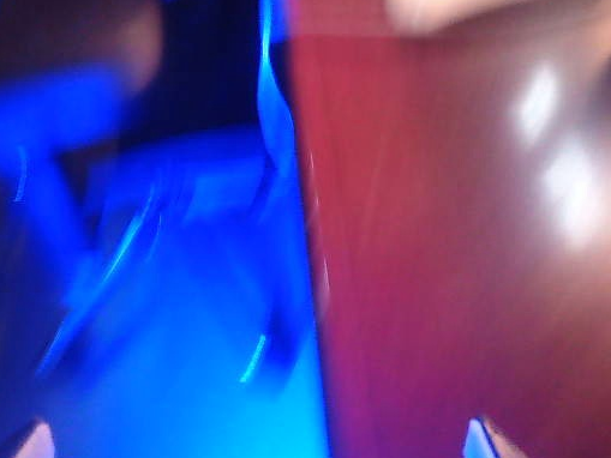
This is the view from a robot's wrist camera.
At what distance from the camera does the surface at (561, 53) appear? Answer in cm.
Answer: 25.6 cm
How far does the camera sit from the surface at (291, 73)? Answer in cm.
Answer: 27.9 cm
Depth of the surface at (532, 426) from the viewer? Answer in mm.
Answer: 186 mm
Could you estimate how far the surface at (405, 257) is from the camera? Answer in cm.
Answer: 22.1 cm
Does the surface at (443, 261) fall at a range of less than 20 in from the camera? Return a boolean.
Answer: True
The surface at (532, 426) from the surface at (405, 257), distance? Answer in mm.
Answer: 74 mm
